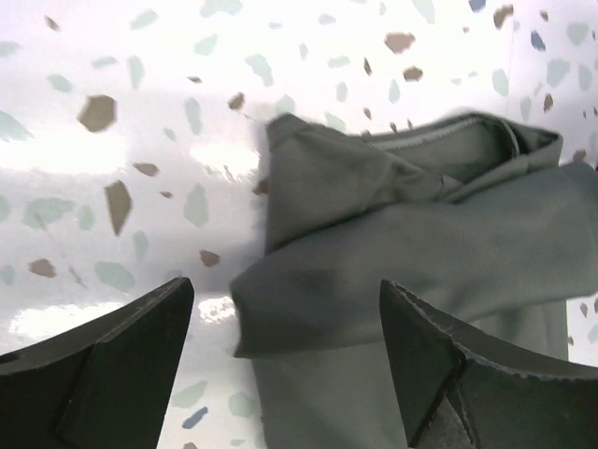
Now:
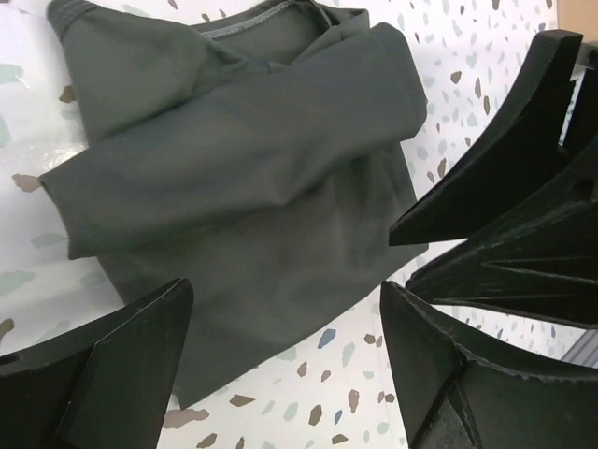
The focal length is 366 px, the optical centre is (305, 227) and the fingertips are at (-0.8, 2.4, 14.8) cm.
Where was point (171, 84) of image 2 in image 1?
[352, 199]
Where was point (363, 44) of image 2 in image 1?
[553, 185]
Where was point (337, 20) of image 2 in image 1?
[526, 143]
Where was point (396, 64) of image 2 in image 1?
[590, 214]
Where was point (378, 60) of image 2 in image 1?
[570, 207]
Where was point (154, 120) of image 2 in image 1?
[329, 231]
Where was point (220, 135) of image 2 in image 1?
[386, 259]
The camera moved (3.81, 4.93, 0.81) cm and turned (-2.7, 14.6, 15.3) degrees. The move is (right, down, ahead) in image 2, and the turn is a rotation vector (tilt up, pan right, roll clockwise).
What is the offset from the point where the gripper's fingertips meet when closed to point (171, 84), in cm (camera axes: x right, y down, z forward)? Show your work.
Match in image 1: (352, 199)
Lens distortion: small
Corrected for the turn = (352, 199) rotated by (2.7, -14.6, -15.3) degrees = (248, 183)
Shift in y = 183 - 84 = 99 px
Pixels from centre = 183 - 227 = -44 px
Depth = (focal length * move down - pixels from centre * move ahead) / shift = (366 * 4.93 - (-44) * 0.81) / 99 = (1804.38 - (-35.64)) / 99 = 1840.02 / 99 = 18.6 cm
Right of the camera = (x - centre x) * depth / focal length = (171 - 305) * 18.6 / 366 = -6.8 cm
Down from the camera = (y - centre y) * depth / focal length = (84 - 227) * 18.6 / 366 = -7.3 cm
From the fingertips = (right, down, depth) - fingertips = (-6.8, -7.3, 18.6) - (-0.8, 2.4, 14.8) = (-6.0, -9.7, 3.8) cm
If I closed now, would that point be between the fingertips? no
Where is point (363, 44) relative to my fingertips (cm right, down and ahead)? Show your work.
Match in image 1: (553, 185)
Lens distortion: small
Corrected for the turn = (553, 185) rotated by (2.7, -14.6, -15.3) degrees = (418, 128)
Shift in y = 128 - 44 = 84 px
Pixels from centre = 128 - 227 = -99 px
Depth = (focal length * move down - pixels from centre * move ahead) / shift = (366 * 4.93 - (-99) * 0.81) / 84 = (1804.38 - (-80.19)) / 84 = 1884.57 / 84 = 22.4 cm
Right of the camera = (x - centre x) * depth / focal length = (363 - 305) * 22.4 / 366 = 3.5 cm
Down from the camera = (y - centre y) * depth / focal length = (44 - 227) * 22.4 / 366 = -11.2 cm
From the fingertips = (right, down, depth) - fingertips = (3.5, -11.2, 22.4) - (-0.8, 2.4, 14.8) = (4.3, -13.6, 7.6) cm
If I closed now, would that point be between the fingertips? no
